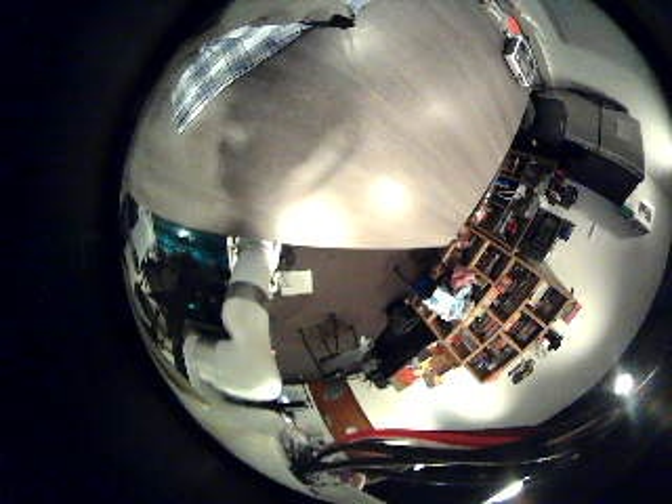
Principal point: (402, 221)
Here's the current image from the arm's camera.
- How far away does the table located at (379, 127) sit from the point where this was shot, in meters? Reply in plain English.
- Relative to the camera, the table located at (379, 127) sits at a depth of 0.25 meters.
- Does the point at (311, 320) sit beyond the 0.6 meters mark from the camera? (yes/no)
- Yes
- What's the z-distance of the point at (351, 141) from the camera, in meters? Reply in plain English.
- From the lens, the point at (351, 141) is about 0.24 meters away.
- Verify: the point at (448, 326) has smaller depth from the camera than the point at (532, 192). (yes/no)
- No
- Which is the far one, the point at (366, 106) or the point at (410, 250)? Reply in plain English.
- Of the two, the point at (366, 106) and the point at (410, 250), the farther is the point at (410, 250).
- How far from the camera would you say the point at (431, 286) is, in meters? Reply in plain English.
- The z-distance from the camera to the point at (431, 286) is 1.98 meters.
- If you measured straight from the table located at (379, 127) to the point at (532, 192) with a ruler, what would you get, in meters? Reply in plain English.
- The straight-line distance between the table located at (379, 127) and the point at (532, 192) is 2.26 meters.
